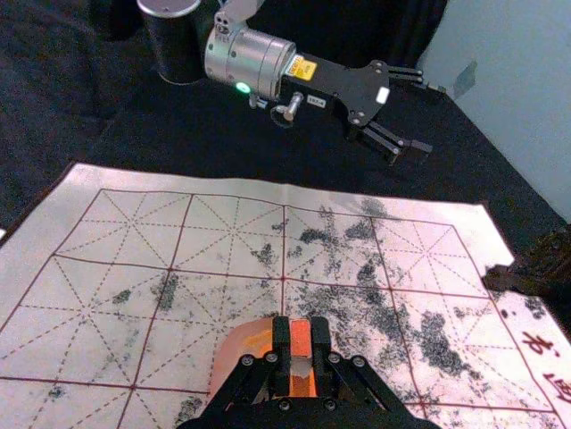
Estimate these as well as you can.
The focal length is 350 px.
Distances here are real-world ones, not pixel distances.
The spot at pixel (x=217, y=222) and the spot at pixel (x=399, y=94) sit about 0.514 metres from each other.
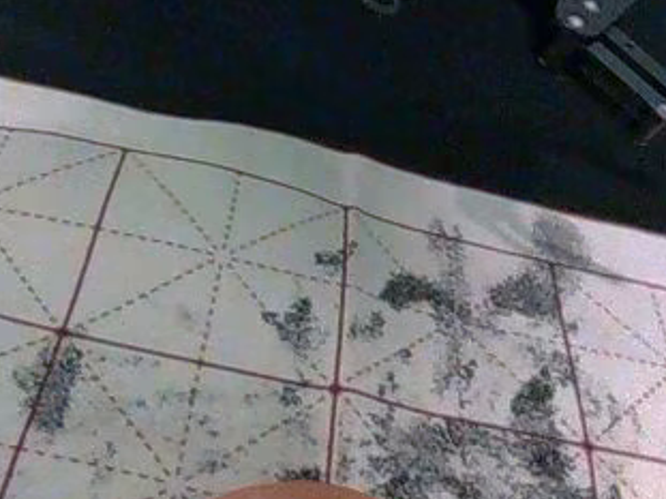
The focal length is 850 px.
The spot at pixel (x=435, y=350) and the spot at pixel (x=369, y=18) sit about 0.246 metres from each other.
